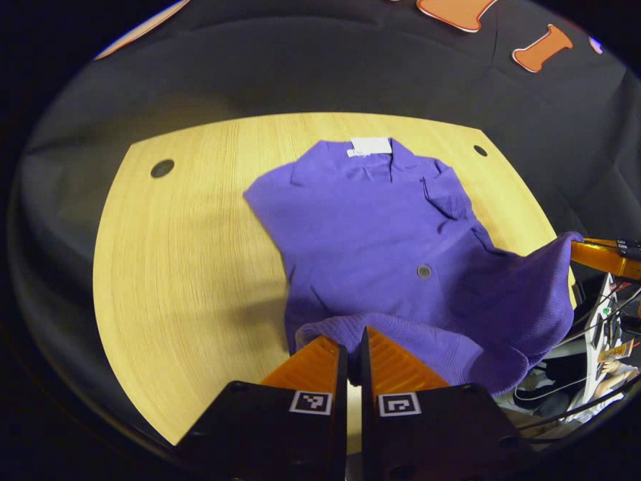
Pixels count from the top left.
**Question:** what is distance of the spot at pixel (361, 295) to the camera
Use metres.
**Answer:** Looks like 0.31 m.

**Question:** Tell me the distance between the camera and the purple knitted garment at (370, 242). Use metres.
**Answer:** The purple knitted garment at (370, 242) sits about 0.35 m away.

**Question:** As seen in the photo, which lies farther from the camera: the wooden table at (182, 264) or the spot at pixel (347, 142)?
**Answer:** Looks like the spot at pixel (347, 142).

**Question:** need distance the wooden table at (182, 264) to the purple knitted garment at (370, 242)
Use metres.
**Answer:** Around 0.30 m.

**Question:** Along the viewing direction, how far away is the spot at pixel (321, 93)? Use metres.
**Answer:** Depth: 0.41 m.

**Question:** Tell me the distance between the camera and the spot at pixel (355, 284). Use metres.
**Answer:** It's about 0.32 m away.

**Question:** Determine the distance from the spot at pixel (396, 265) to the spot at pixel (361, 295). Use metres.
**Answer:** Close to 0.08 m.

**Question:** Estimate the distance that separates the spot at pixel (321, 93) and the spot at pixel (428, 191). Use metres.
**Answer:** Just about 0.34 m.

